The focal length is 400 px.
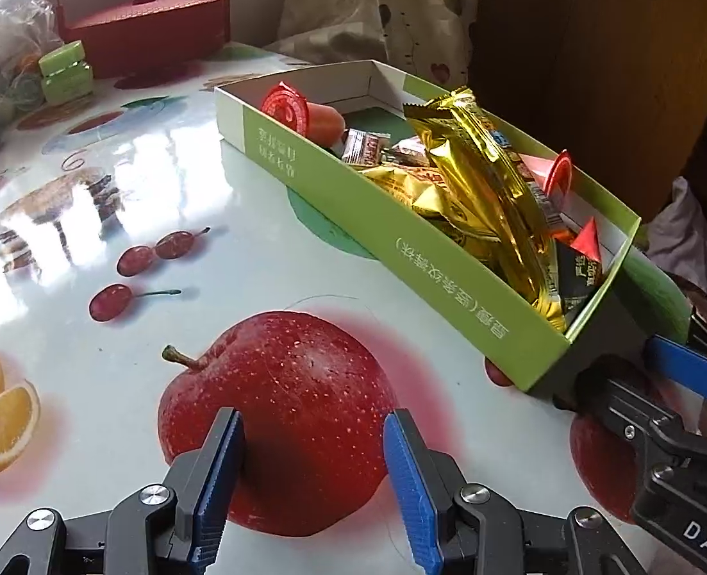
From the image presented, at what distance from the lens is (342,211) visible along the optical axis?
18.5 centimetres

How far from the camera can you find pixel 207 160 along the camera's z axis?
226 mm

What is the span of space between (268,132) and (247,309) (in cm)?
10.3

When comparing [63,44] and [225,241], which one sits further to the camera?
[63,44]

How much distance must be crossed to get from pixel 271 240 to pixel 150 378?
8.6 centimetres

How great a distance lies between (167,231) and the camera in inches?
7.04

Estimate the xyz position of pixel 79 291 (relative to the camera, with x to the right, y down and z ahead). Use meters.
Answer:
(-0.122, 0.000, 0.147)

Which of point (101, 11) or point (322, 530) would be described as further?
point (101, 11)

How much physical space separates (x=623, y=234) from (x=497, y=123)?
0.11 metres

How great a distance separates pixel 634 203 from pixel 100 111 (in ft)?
3.30

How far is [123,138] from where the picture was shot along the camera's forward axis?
241mm

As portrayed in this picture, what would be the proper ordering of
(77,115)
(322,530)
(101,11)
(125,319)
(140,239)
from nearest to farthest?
(322,530) < (125,319) < (140,239) < (77,115) < (101,11)

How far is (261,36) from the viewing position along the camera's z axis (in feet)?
2.14

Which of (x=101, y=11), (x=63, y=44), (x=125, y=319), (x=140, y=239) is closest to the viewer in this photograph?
(x=125, y=319)

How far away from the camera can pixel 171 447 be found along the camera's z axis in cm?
11.3

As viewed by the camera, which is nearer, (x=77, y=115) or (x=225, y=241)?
(x=225, y=241)

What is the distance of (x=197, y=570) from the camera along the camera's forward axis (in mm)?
56

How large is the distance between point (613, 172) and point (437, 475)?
947mm

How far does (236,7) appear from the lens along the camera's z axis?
1.918ft

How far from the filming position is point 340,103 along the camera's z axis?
29.7 cm

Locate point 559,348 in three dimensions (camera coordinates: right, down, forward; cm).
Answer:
(7.3, 2.0, 12.4)

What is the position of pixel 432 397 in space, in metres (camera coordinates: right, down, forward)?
(0.030, 0.040, 0.141)

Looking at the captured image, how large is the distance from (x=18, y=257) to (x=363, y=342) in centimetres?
18.5
